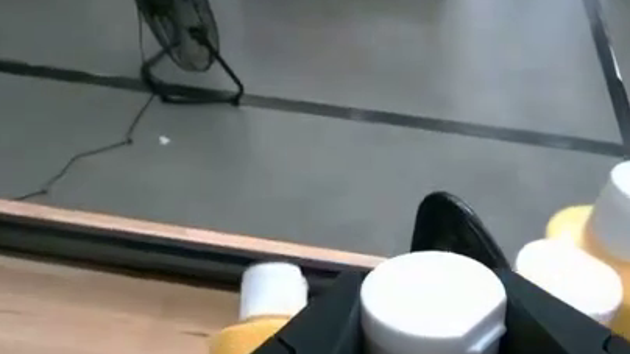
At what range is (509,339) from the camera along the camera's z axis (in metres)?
0.082

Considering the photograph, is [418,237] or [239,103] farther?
[239,103]

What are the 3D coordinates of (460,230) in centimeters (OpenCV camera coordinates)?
(8.8, 3.2, 29.4)

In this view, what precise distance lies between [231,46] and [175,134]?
0.600 m

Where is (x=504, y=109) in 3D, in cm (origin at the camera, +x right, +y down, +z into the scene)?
(72.2, -25.6, 186.0)

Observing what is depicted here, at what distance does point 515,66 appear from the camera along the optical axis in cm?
208.0

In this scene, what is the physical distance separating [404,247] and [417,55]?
1.051 meters

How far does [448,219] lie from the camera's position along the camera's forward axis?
0.305 meters

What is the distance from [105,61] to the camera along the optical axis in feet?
7.001

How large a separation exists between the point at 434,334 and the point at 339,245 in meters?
1.344

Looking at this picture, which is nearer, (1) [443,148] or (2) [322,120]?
(1) [443,148]

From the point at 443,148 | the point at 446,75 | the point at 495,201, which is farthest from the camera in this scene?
the point at 446,75

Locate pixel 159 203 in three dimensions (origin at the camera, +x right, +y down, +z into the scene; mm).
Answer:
(-451, 81, 1565)

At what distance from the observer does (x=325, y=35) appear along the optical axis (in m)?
2.269

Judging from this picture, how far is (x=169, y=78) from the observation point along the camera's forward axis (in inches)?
78.75

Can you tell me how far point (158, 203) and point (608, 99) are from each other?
5.627ft

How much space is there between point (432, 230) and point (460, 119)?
1.580 metres

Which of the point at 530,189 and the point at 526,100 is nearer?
the point at 530,189

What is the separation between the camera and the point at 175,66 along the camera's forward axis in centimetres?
205.8

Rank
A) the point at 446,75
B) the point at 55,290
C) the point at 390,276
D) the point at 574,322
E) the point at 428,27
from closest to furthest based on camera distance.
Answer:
the point at 574,322
the point at 390,276
the point at 55,290
the point at 446,75
the point at 428,27

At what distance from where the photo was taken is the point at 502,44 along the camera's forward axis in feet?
7.254

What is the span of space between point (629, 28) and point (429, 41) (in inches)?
40.71

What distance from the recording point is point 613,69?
2.065 m
